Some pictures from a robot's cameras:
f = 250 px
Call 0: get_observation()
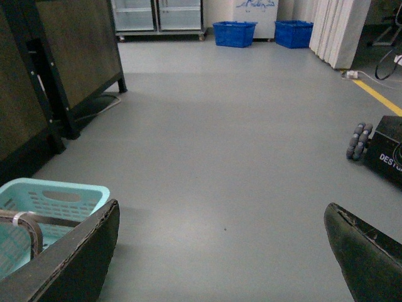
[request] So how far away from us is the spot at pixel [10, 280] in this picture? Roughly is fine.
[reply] Roughly 0.06 metres.
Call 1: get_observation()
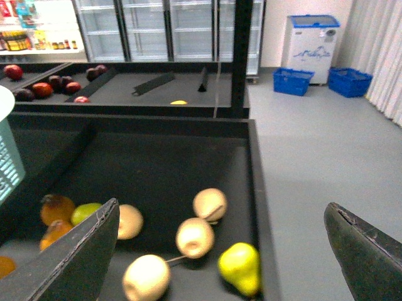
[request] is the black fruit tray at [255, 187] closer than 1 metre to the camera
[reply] yep
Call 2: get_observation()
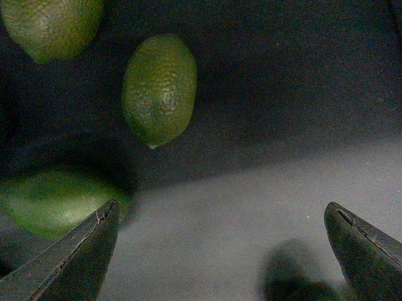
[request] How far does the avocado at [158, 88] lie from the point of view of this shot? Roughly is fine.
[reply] Maybe 0.16 metres.
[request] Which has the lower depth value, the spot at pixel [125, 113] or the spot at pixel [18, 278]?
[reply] The closer one is the spot at pixel [18, 278].
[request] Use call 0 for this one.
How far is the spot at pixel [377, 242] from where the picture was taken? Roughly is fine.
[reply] Looks like 0.07 metres.
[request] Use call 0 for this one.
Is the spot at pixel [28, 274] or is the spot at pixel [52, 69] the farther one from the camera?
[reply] That would be the spot at pixel [52, 69].
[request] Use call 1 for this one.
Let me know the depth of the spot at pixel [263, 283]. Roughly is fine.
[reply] 0.41 metres from the camera.
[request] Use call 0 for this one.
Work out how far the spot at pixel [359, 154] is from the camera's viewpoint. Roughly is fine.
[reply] Approximately 0.99 metres.
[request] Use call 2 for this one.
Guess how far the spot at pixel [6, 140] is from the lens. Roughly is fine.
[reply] Close to 0.21 metres.
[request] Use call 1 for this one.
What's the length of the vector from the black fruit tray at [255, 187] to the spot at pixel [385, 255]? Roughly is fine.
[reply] They're about 0.56 metres apart.
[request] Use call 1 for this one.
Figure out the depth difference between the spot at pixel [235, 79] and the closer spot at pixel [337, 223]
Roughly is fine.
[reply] Roughly 0.77 metres farther from the camera.
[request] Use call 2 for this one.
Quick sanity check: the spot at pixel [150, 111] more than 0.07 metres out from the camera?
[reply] yep
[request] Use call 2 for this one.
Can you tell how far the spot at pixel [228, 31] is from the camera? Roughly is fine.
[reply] Somewhere near 0.21 metres.
